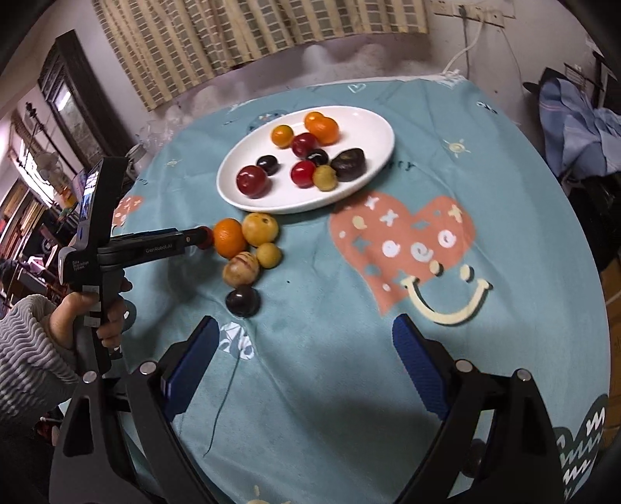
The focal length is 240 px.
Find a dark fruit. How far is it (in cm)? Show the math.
Location: (243, 301)
Opposite edges: (236, 288), (251, 316)
Apparent span = √((251 - 236)² + (316 - 288)²) = 32 px
True span ≈ 3.0 cm
Distance from the camera = focal length · true span / apparent span = 240 · 3.0 / 32 = 22.5 cm
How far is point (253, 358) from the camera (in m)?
0.198
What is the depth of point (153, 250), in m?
0.180
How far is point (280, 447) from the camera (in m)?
0.143
